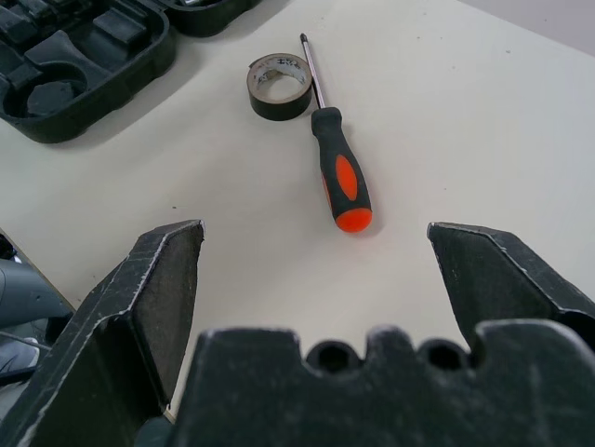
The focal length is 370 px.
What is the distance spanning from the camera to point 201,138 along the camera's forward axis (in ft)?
0.89

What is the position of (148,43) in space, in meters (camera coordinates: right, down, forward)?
(-0.123, -0.150, 0.307)

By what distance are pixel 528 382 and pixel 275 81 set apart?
28.3cm

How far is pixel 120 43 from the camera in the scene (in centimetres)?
30.0

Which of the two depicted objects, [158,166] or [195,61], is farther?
[195,61]

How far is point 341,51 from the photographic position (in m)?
0.30

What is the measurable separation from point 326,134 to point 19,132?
0.755ft

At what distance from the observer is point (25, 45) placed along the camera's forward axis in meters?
0.30

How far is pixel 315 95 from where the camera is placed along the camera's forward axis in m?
0.28

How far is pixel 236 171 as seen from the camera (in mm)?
258

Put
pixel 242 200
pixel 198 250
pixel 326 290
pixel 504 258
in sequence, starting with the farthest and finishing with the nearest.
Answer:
pixel 242 200 → pixel 326 290 → pixel 198 250 → pixel 504 258

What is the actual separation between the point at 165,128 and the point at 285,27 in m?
0.14

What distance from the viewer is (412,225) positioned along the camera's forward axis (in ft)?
0.75

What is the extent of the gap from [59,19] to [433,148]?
1.061 ft

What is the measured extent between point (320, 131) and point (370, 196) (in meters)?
0.06

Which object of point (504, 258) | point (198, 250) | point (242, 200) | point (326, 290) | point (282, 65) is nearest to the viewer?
point (504, 258)

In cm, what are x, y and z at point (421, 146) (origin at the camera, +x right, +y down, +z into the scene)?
(8.8, -5.2, 25.5)

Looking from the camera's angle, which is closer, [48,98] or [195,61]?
[48,98]

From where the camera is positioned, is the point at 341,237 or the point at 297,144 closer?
the point at 341,237

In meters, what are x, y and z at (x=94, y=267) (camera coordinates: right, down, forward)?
(-0.125, 0.029, 0.228)

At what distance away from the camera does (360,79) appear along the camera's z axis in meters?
0.28

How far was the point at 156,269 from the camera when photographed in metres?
0.07

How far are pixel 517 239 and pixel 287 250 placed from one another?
0.537 ft
